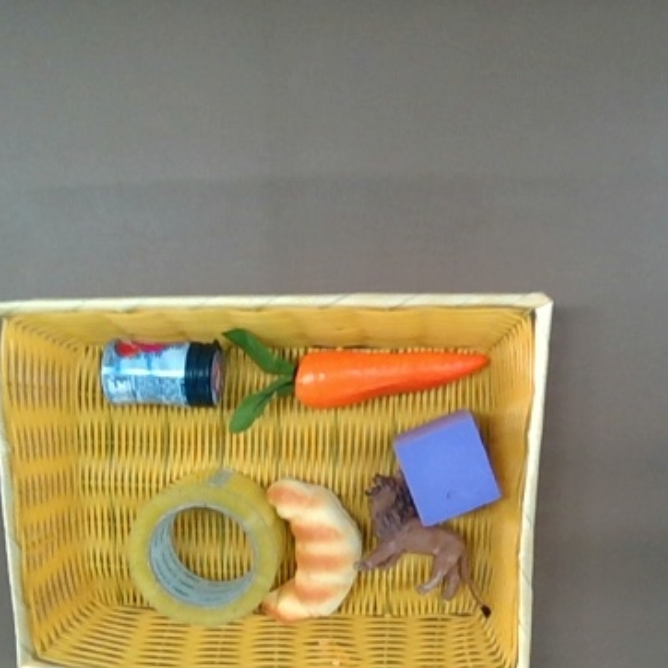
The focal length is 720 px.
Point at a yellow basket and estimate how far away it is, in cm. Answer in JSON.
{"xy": [85, 460], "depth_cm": 56.9}
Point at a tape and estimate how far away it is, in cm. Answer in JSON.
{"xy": [176, 589], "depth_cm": 54.5}
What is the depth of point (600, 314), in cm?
54.2
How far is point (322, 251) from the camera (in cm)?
53.9
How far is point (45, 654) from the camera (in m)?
0.55
